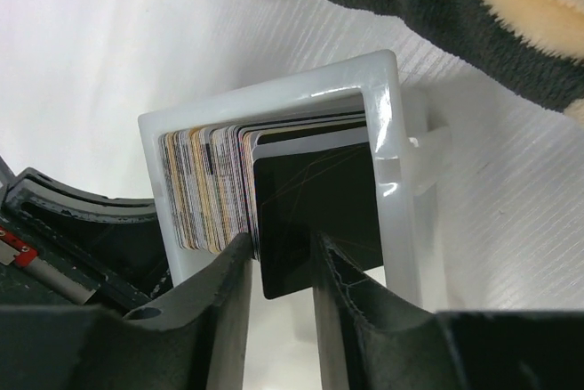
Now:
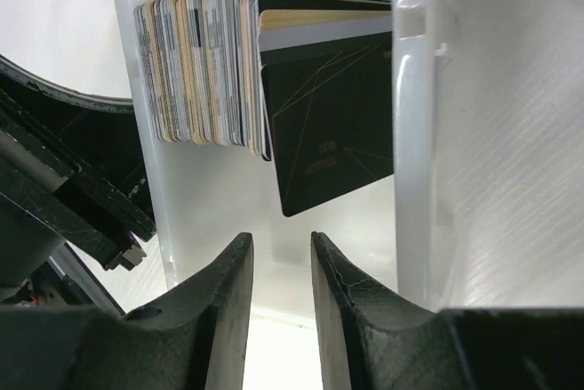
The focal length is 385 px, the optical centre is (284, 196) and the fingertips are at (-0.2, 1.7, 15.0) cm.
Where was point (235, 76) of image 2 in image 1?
[243, 200]
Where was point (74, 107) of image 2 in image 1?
[101, 224]
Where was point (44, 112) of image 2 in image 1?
[76, 232]
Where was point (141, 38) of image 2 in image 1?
[164, 162]
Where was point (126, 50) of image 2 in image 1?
[151, 174]
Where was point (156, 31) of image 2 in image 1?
[175, 158]
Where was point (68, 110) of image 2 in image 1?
[96, 227]
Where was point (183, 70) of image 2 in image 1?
[199, 192]
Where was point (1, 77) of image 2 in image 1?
[39, 210]
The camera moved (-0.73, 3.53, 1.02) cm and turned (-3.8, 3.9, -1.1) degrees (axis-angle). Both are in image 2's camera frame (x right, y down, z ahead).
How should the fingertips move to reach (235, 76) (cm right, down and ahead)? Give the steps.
Match in image 1: (243, 200)
Lens distortion: small
With the camera's turn undone = (243, 200) rotated by (3.8, -3.9, 1.1) degrees = (216, 173)
Disparity in y = 173 - 76 = 97 px
Pixels from centre = 173 - 196 = -23 px
Depth = (focal length * move down - pixels from centre * move ahead) / disparity = (385 * 3.53 - (-23) * 1.02) / 97 = (1359.05 - (-23.46)) / 97 = 1382.51 / 97 = 14.3 cm
Right of the camera = (x - centre x) * depth / focal length = (235 - 284) * 14.3 / 385 = -1.8 cm
Down from the camera = (y - centre y) * depth / focal length = (76 - 196) * 14.3 / 385 = -4.5 cm
Offset = (right, down, depth) - fingertips = (-1.8, -4.5, 14.3) - (-0.2, 1.7, 15.0) = (-1.6, -6.2, -0.7) cm
Between the fingers? no
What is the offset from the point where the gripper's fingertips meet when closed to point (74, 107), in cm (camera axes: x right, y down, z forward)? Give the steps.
Match in image 1: (101, 224)
Lens distortion: small
With the camera's turn undone = (101, 224) rotated by (3.8, -3.9, 1.1) degrees = (68, 195)
Disparity in y = 195 - 107 = 88 px
Pixels from centre = 195 - 196 = -1 px
Depth = (focal length * move down - pixels from centre * move ahead) / disparity = (385 * 3.53 - (-1) * 1.02) / 88 = (1359.05 - (-1.02)) / 88 = 1360.07 / 88 = 15.5 cm
Right of the camera = (x - centre x) * depth / focal length = (74 - 284) * 15.5 / 385 = -8.5 cm
Down from the camera = (y - centre y) * depth / focal length = (107 - 196) * 15.5 / 385 = -3.6 cm
Offset = (right, down, depth) - fingertips = (-8.5, -3.6, 15.5) - (-0.2, 1.7, 15.0) = (-8.3, -5.3, 0.5) cm
Between the fingers? no
